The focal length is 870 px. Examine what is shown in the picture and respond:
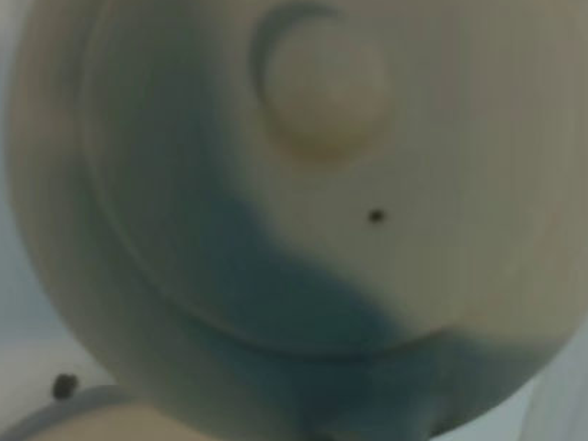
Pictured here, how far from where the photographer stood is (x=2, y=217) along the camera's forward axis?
0.213 metres

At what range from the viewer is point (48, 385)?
242mm

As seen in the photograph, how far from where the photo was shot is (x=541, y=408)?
0.482m

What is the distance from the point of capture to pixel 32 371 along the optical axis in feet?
0.776

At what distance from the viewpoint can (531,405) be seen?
0.479 m
